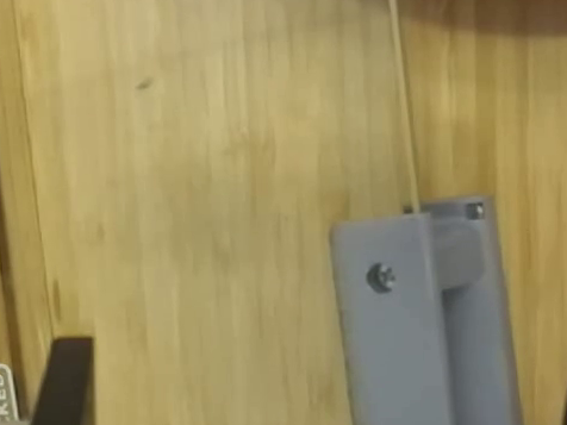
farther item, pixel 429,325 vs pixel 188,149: pixel 188,149
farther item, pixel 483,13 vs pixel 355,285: pixel 483,13
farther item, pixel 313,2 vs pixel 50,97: pixel 50,97
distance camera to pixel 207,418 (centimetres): 31
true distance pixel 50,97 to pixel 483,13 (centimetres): 16
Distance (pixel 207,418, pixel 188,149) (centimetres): 10
